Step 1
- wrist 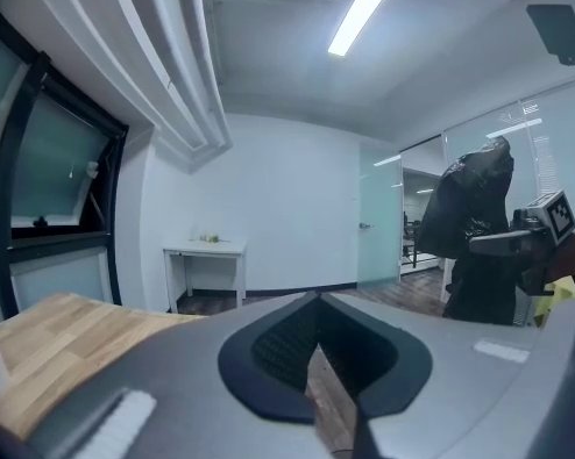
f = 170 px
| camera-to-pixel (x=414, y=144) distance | 7 ft |
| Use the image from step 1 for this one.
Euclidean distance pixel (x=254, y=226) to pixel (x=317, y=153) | 5 ft |
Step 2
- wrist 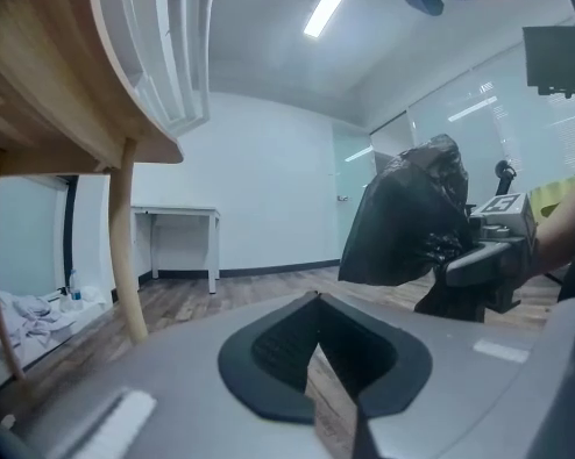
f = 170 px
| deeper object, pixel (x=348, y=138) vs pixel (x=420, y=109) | pixel (x=348, y=138) |
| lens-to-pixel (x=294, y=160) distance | 8 ft |
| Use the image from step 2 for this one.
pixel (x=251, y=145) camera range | 7 ft |
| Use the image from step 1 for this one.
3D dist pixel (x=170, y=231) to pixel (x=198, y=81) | 5 ft |
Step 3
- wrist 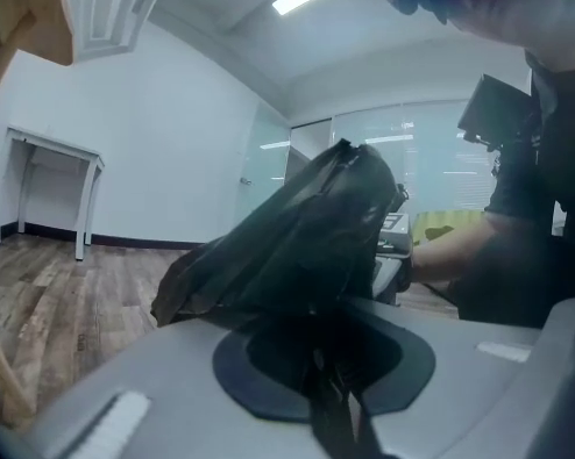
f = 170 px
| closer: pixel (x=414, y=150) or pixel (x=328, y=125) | pixel (x=414, y=150) |
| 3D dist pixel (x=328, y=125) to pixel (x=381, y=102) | 3 ft |
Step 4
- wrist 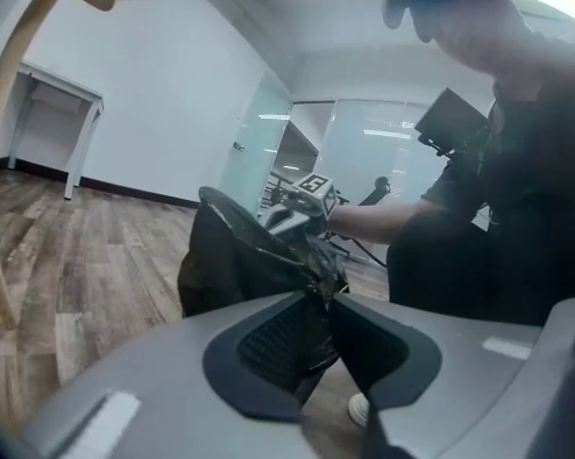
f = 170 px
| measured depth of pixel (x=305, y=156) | 13 ft |
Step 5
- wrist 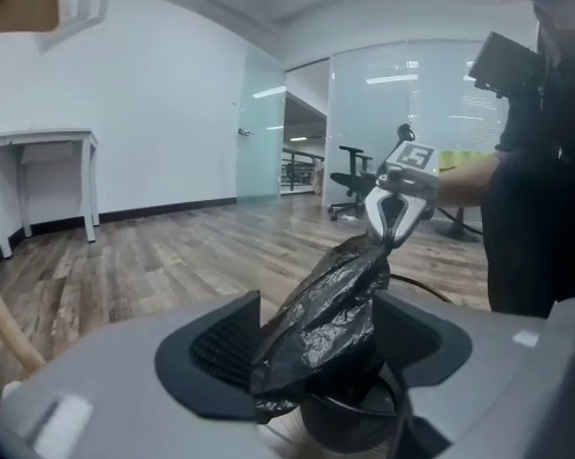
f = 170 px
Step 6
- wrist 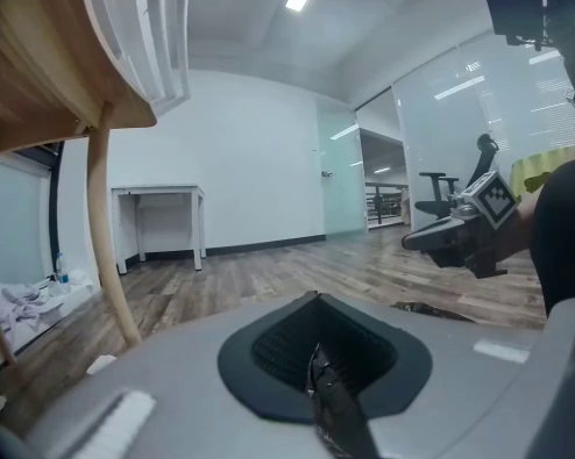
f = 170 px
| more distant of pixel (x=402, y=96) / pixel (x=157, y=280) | pixel (x=402, y=96) |
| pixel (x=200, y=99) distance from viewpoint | 6 ft |
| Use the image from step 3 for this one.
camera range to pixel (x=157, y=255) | 5 ft |
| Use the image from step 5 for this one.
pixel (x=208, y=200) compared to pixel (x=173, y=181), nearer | pixel (x=173, y=181) |
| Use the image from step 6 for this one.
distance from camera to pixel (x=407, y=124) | 6 ft |
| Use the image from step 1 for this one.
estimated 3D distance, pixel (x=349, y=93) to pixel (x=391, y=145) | 4 ft |
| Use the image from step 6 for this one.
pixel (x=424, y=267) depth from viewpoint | 4 ft |
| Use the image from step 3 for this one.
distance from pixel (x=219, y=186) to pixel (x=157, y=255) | 4 ft |
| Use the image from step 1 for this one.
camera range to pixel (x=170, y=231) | 6 ft |
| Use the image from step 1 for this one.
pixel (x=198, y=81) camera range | 4 ft |
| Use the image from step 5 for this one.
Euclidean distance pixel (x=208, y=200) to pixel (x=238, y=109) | 4 ft |
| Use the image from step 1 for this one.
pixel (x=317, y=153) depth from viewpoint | 8 ft |
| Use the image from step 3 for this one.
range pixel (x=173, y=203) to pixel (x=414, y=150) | 10 ft |
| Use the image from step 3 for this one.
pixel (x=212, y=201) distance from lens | 7 ft |
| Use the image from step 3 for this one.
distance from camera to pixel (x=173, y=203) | 6 ft |
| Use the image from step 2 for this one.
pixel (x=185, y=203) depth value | 7 ft |
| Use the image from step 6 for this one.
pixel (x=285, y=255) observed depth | 6 ft |
